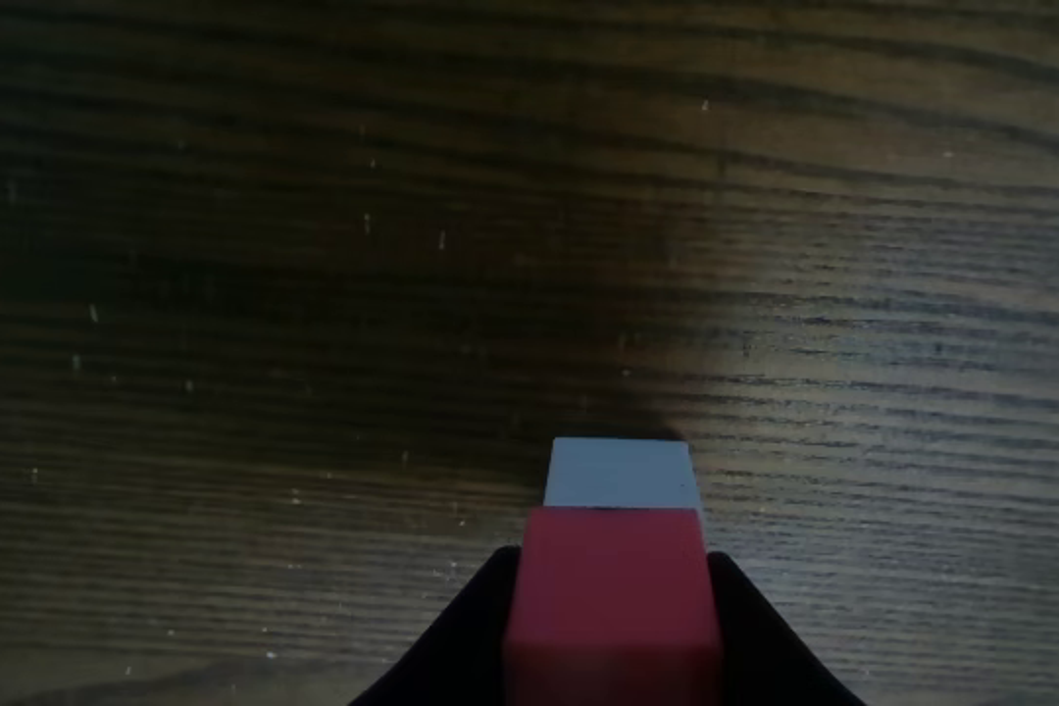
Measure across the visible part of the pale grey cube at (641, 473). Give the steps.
Actual size ≈ 2.5 cm
Endpoints: (550, 472), (693, 474)
Size in the image = √((693 - 550)² + (474 - 472)²) = 143 px
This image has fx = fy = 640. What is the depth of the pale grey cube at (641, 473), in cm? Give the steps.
Depth = focal length · actual size / size in the image = 640 · 2.5 / 143 = 11.2 cm
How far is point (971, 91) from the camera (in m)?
0.10
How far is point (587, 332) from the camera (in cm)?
11.6
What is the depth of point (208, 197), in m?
0.11
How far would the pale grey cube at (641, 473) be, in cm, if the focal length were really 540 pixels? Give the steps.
Depth = focal length · actual size / size in the image = 540 · 2.5 / 143 = 9.4 cm
